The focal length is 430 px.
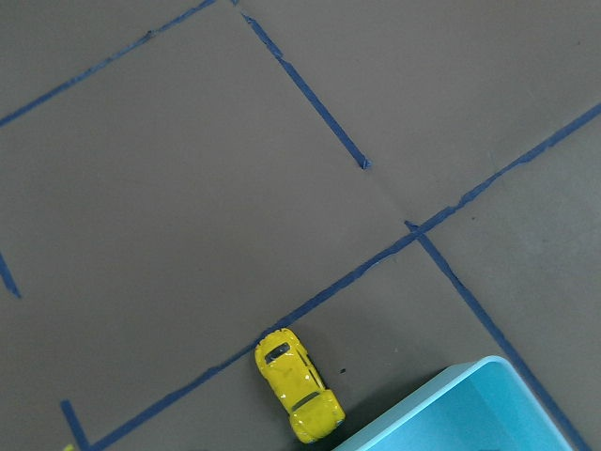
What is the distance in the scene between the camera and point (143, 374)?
17.45 inches

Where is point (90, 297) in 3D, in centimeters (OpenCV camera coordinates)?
(-22.8, 7.9, 46.8)

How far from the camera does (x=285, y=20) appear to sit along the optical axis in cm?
55.2

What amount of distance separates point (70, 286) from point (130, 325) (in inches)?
3.28

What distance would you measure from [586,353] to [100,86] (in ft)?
2.031

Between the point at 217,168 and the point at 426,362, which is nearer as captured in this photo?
the point at 426,362

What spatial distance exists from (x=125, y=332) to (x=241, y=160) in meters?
0.225

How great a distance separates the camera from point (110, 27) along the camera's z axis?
1.851 ft

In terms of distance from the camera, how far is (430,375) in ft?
1.402

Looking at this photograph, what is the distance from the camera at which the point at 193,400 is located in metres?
0.434

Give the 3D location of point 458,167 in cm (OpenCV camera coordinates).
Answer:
(17.5, -6.3, 48.5)

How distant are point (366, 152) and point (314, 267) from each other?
14.5 centimetres

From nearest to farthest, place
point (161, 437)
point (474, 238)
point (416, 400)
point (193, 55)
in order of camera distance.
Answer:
point (416, 400)
point (161, 437)
point (474, 238)
point (193, 55)

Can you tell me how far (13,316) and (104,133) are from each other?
8.95 inches

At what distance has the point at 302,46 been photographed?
54.0 centimetres

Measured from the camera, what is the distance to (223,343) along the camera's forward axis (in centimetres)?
44.7

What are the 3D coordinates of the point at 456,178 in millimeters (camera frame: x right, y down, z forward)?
(172, -51, 482)

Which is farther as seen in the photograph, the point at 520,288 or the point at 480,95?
the point at 480,95

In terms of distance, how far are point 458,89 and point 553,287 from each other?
0.803 feet

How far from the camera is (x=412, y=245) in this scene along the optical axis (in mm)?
464

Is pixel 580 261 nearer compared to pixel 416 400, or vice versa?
pixel 416 400

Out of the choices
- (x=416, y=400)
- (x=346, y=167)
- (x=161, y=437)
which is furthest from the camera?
(x=346, y=167)

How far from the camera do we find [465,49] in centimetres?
52.6
